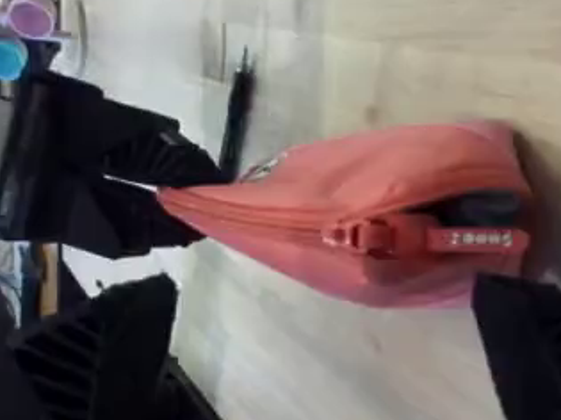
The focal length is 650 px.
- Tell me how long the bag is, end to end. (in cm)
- approx. 13.4 cm
